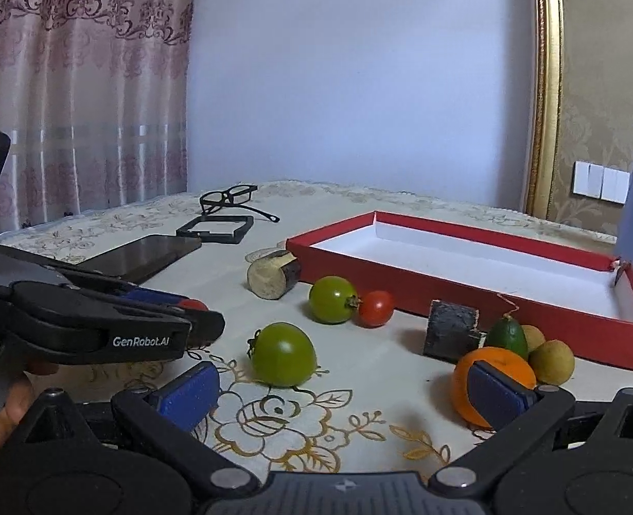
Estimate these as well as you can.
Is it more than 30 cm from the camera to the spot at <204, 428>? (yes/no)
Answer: no
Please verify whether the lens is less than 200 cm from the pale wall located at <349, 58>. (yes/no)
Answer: yes
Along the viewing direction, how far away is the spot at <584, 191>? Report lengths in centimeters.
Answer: 84.4 cm
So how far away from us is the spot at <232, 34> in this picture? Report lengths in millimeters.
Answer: 1233 mm
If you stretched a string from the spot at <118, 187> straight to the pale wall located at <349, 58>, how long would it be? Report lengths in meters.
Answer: 0.904 m
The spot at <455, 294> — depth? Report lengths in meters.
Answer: 0.260 m
